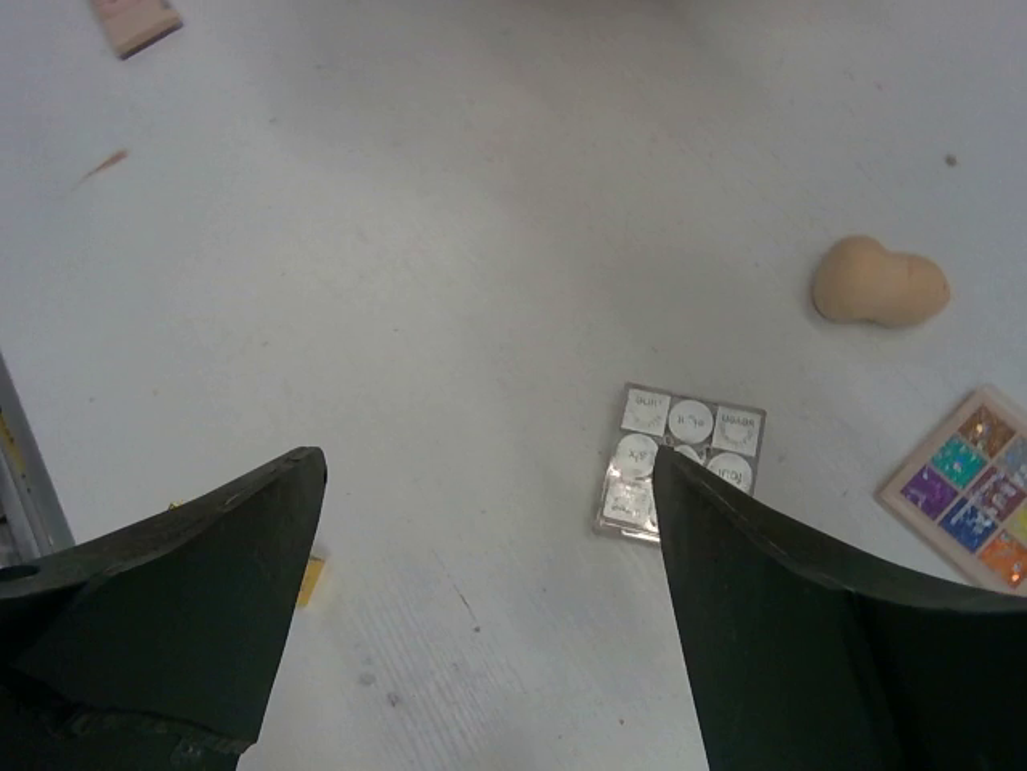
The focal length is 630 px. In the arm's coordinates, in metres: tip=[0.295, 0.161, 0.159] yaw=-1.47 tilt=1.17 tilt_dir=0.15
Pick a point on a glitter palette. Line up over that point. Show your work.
Glitter palette: at (960, 489)
Spot straight below the gripper: (540, 518)
Gap right in the image ≈ 0.175 m
Gap up in the image ≈ 0.010 m
Image right, in the arm's axes = (cos(yaw), sin(yaw)) = (cos(-1.47), sin(-1.47)) = (0.101, -0.995)
Image up, in the arm's axes = (-sin(yaw), cos(yaw)) = (0.995, 0.101)
Move = gap right × image right + gap up × image up = 0.175 × (0.101, -0.995) + 0.010 × (0.995, 0.101) = (0.028, -0.173) m
Goal = tip + move = (0.295, 0.161) + (0.028, -0.173) = (0.323, -0.012) m
Distance to move = √(0.028² + (-0.173)²) = 0.175 m
Lined up before moving (within 0.02 m)? 0.175 ≥ 0.02, so no
